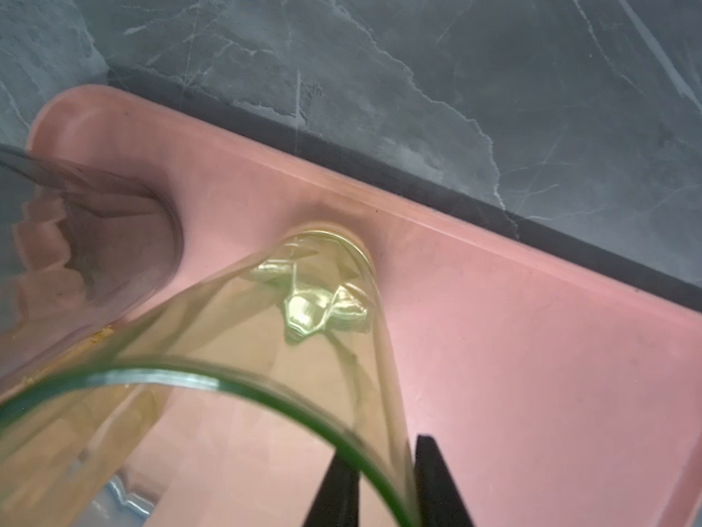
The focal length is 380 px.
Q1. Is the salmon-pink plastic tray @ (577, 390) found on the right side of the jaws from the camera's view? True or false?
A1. true

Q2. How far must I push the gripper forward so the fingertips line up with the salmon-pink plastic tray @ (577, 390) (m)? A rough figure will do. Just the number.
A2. 0.09

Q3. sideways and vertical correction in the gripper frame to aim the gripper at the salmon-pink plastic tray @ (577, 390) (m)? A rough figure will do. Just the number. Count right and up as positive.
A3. (0.11, -0.07)

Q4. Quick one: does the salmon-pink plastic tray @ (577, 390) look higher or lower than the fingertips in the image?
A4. higher

